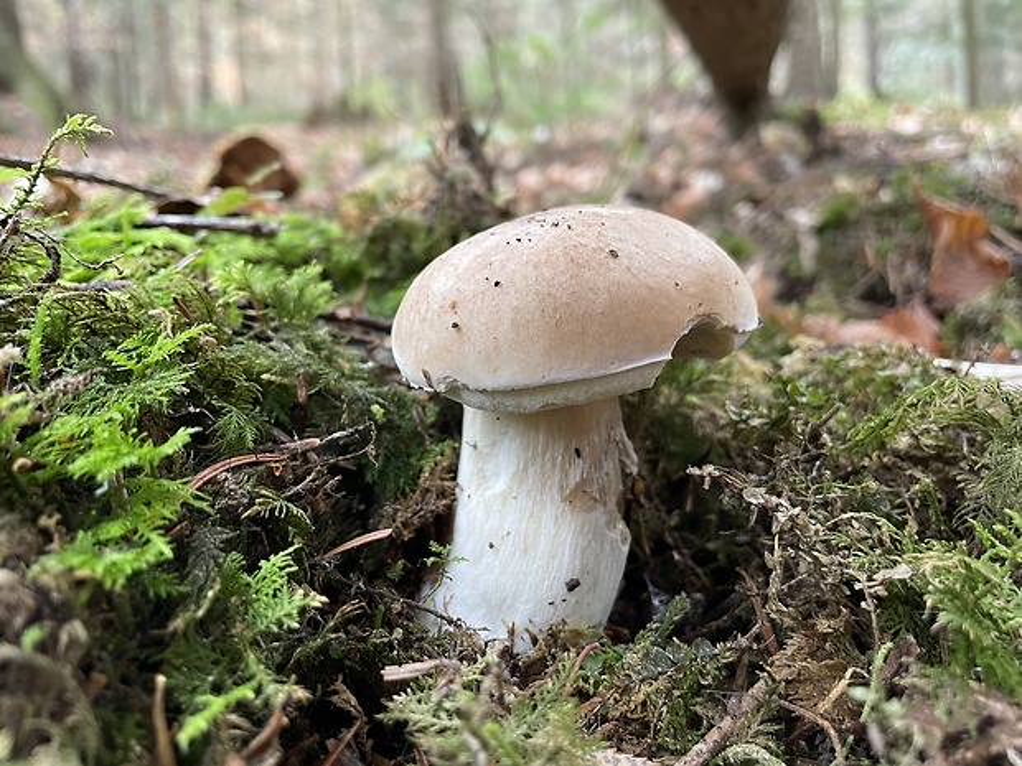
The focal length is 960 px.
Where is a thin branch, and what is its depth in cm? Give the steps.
Location: (213, 224)
Edges: (139, 221), (282, 228)
Apparent size = √((282 - 139)² + (228 - 221)²) = 143 px
Real size ≈ 3.8 cm
Distance from the camera = focal length · real size / apparent size = 960 · 3.8 / 143 = 25.5 cm
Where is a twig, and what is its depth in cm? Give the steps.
Location: (267, 457)
Edges: (188, 483), (363, 427)
Apparent size = √((363 - 188)² + (483 - 427)²) = 184 px
Real size ≈ 3.4 cm
Distance from the camera = focal length · real size / apparent size = 960 · 3.4 / 184 = 17.7 cm
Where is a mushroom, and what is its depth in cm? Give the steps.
Location: (554, 394)
Edges: (488, 635), (610, 206)
Apparent size = √((610 - 488)² + (635 - 206)²) = 446 px
Real size ≈ 8.5 cm
Distance from the camera = focal length · real size / apparent size = 960 · 8.5 / 446 = 18.3 cm
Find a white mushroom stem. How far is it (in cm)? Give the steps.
Location: (536, 519)
Edges: (500, 635), (572, 407)
Apparent size = √((572 - 500)² + (635 - 407)²) = 239 px
Real size ≈ 5.0 cm
Distance from the camera = focal length · real size / apparent size = 960 · 5.0 / 239 = 20.1 cm
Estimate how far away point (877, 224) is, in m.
0.41
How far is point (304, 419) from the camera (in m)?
0.21
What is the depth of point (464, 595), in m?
0.20
